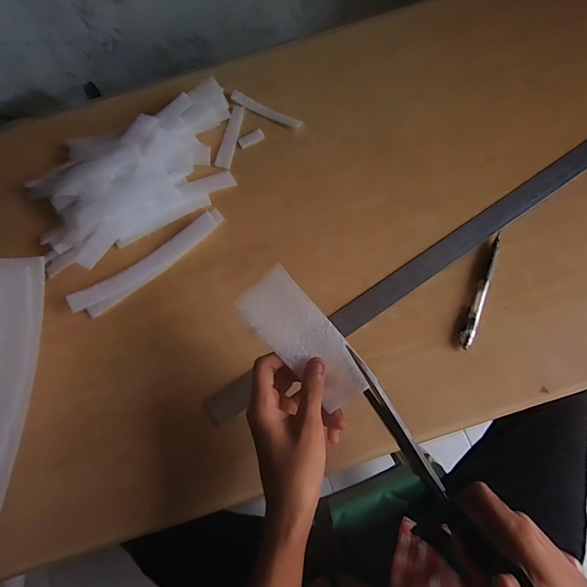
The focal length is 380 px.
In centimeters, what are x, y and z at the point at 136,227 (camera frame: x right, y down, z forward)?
(-19.5, -8.2, 47.7)

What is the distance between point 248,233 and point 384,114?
0.813 ft

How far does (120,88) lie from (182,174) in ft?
2.983

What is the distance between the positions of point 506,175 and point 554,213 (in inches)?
2.84

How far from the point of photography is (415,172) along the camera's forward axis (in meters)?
0.491

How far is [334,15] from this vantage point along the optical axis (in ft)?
3.875

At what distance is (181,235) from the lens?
1.577ft

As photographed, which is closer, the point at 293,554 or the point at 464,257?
the point at 293,554

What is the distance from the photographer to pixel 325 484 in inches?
40.84

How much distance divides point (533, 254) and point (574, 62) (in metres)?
0.309

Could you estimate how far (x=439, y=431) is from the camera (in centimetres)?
39.4

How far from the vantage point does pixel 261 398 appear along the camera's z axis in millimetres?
319

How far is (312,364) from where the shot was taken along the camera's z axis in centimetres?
32.8

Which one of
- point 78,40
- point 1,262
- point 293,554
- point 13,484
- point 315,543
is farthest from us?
point 78,40

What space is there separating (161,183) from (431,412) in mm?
413

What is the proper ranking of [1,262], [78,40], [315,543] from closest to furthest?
[1,262]
[315,543]
[78,40]

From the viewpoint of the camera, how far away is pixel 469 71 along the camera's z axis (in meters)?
0.532

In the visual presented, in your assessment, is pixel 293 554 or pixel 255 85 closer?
pixel 293 554

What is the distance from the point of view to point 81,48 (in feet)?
3.409

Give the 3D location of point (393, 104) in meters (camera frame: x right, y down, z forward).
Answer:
(0.136, -0.258, 0.521)

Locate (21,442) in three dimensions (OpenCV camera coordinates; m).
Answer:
(-0.280, 0.153, 0.394)

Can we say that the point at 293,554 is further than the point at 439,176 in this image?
No

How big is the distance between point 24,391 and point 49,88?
3.474 feet
